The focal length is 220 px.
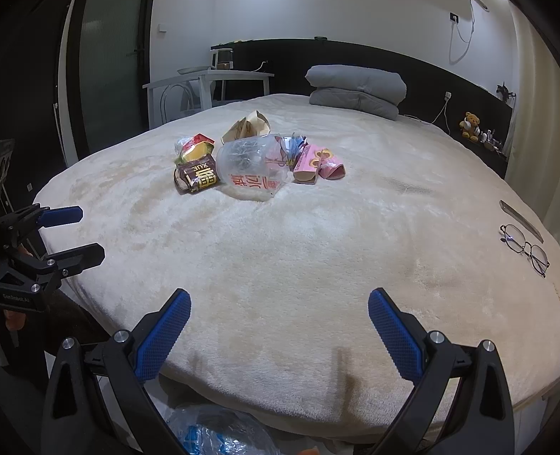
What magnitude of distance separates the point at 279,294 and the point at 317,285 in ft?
0.104

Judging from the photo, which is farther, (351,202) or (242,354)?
(351,202)

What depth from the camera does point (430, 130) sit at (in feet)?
3.547

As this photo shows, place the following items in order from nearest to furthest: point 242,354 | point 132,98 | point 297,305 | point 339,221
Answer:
1. point 242,354
2. point 297,305
3. point 339,221
4. point 132,98

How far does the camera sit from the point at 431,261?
0.183m

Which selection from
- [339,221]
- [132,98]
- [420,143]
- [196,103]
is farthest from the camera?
[196,103]

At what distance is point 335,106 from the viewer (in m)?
1.274

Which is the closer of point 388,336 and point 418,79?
point 388,336

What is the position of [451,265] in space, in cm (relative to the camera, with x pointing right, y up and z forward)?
(18.4, -3.9, 17.8)

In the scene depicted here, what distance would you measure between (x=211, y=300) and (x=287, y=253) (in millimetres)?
79

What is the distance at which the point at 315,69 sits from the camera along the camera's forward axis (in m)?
1.202

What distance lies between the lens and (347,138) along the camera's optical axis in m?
0.483

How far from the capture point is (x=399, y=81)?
1.051 metres

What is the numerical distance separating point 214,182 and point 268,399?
0.834ft

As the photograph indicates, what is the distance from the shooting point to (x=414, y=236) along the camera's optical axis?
0.686 feet

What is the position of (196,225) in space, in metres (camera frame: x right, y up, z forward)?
(-0.090, 0.003, 0.223)

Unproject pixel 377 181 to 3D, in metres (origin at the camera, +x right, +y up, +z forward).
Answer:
(0.155, 0.074, 0.320)

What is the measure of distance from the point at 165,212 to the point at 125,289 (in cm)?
10.5

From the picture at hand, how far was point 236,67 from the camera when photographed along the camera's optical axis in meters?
1.691

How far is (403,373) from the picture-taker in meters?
0.062

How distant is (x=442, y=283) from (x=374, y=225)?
9.6 cm

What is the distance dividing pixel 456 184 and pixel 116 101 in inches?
71.28
